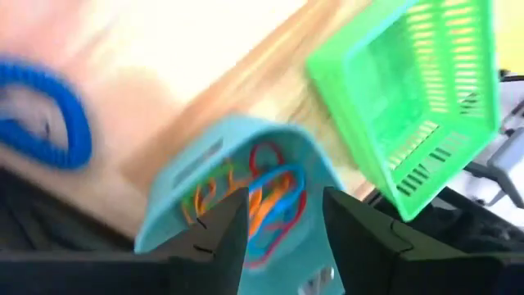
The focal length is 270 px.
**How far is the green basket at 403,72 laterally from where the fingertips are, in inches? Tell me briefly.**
I'd say 4.3 inches right.

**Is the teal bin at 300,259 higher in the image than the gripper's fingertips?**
No.

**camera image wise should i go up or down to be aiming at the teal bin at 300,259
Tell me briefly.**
Down, in the image.

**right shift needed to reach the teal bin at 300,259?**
yes

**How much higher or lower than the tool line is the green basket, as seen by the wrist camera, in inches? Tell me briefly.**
Shift 1.6 inches up to line up.

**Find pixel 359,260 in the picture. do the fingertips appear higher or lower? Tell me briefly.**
In the picture, the fingertips appear higher than pixel 359,260.

